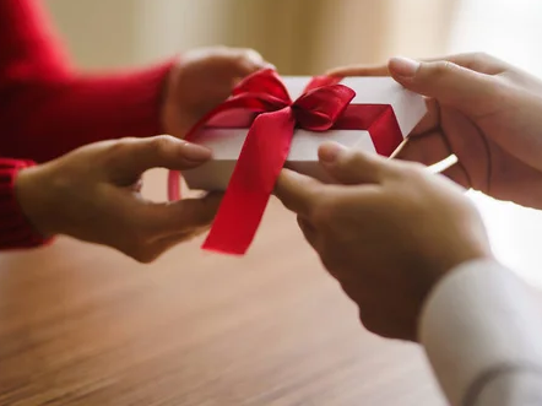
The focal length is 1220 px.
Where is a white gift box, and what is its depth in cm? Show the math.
Pixel: (304, 137)
Edges: (184, 172), (419, 96)
Size in the image = sqrt((419 - 184)**2 + (172 - 96)**2) = 247 px
Physical size ~ 15.8 cm
Distance from the camera = focal length * physical size / size in the image = 1220 * 15.8 / 247 = 78.0 cm
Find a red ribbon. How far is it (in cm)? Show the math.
Pixel: (276, 142)
Edges: (171, 199), (350, 88)
Size in the image = sqrt((350 - 171)**2 + (199 - 88)**2) = 211 px
Physical size ~ 13.2 cm
Distance from the camera = focal length * physical size / size in the image = 1220 * 13.2 / 211 = 76.3 cm
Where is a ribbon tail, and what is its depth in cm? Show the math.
Pixel: (251, 183)
Edges: (222, 252), (283, 108)
Size in the image = sqrt((283 - 222)**2 + (252 - 108)**2) = 156 px
Physical size ~ 9.5 cm
Distance from the camera = focal length * physical size / size in the image = 1220 * 9.5 / 156 = 74.3 cm
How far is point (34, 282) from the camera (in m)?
0.907
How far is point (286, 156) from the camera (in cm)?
74.9
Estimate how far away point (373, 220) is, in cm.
67.9
